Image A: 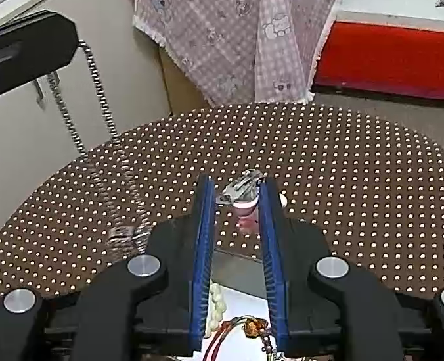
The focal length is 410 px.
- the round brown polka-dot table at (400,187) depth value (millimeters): 397
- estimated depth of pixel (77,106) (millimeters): 1063
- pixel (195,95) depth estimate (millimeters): 1366
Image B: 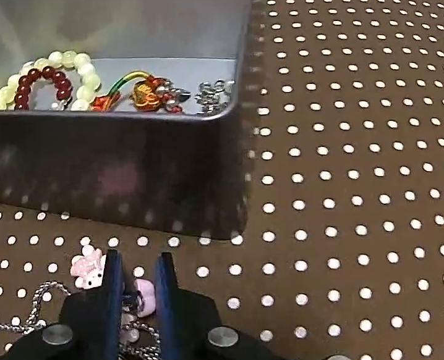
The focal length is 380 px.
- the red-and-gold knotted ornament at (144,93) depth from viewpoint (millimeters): 168
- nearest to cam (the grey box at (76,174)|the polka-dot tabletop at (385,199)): grey box
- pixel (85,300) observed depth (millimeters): 88
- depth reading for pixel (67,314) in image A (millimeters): 76
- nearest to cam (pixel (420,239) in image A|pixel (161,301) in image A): pixel (161,301) in image A
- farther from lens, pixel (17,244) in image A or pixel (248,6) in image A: pixel (248,6) in image A
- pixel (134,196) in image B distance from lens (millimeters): 120
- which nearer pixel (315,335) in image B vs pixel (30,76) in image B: pixel (315,335) in image B
